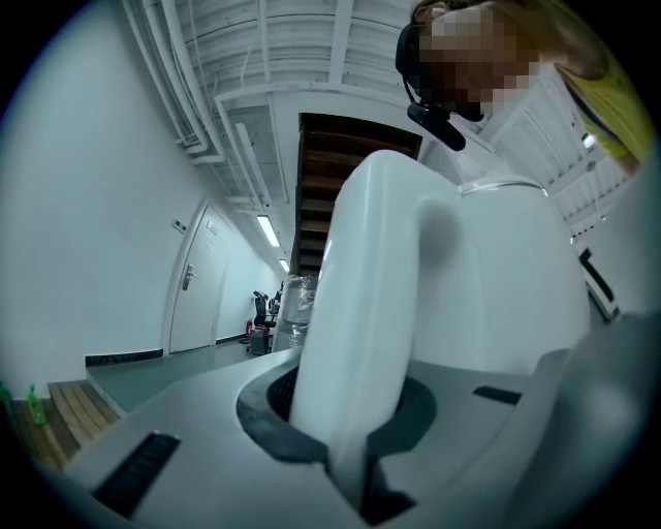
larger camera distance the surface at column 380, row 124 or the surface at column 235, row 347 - The surface at column 235, row 347
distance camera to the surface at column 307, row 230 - 6.5 feet
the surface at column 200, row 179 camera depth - 5.1 feet
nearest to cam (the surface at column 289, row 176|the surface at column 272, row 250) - The surface at column 289, row 176
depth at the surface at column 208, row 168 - 5.4 feet
